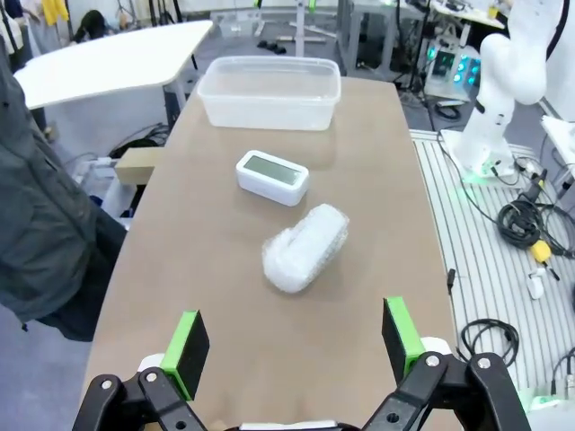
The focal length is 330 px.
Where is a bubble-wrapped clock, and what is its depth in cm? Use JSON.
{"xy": [305, 247], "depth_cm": 47.8}
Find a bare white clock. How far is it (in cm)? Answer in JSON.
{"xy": [272, 176], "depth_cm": 60.8}
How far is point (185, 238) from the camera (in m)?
0.578
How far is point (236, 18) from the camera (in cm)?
325.6
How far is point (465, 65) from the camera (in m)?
2.325
